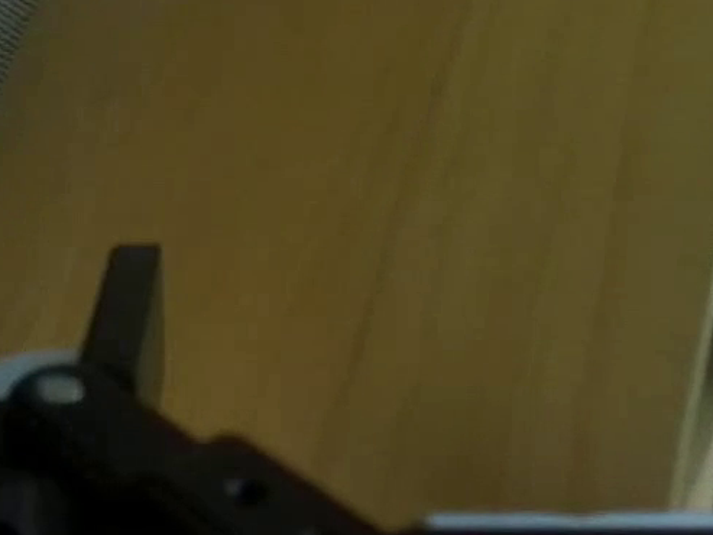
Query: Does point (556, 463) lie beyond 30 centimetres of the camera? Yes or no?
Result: No
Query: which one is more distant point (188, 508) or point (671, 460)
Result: Point (671, 460)
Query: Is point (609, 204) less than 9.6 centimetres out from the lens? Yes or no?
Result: No
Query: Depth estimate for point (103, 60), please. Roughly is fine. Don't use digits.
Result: Sixty-four centimetres
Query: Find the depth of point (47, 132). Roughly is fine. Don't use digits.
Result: Sixty-seven centimetres
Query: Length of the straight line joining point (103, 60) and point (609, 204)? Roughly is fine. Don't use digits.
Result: Fifty-three centimetres
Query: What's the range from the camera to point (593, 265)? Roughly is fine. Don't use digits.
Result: Sixteen centimetres
